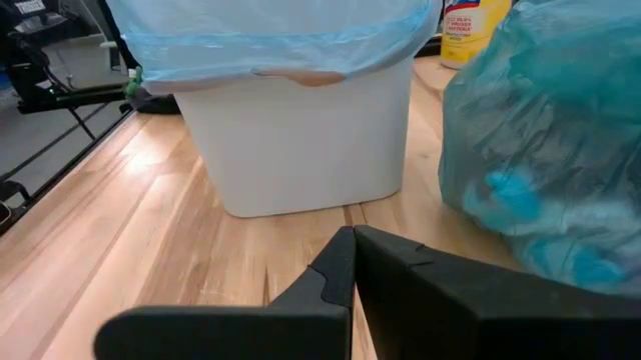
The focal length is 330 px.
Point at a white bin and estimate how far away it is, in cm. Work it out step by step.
Pixel: (301, 145)
Edge pixels: (202, 154), (405, 128)
Apparent size = sqrt((405 - 202)^2 + (154 - 128)^2) = 205 px
Actual size: about 17.3 cm
Distance from the camera = focal length * actual size / apparent size = 330 * 17.3 / 205 = 27.8 cm
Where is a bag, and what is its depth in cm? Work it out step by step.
Pixel: (201, 41)
Edge pixels: (128, 47), (422, 47)
Apparent size = 422 - 128 = 294 px
Actual size: about 19.6 cm
Distance from the camera = focal length * actual size / apparent size = 330 * 19.6 / 294 = 22.0 cm
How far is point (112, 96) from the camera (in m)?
0.696
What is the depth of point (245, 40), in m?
0.200
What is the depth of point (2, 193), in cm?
35.9
